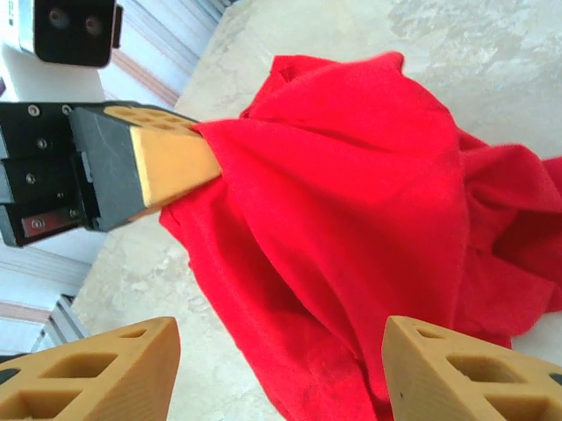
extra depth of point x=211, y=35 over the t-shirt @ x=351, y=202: 67.3 centimetres.
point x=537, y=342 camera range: 21.7 centimetres.
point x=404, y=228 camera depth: 14.0 centimetres.
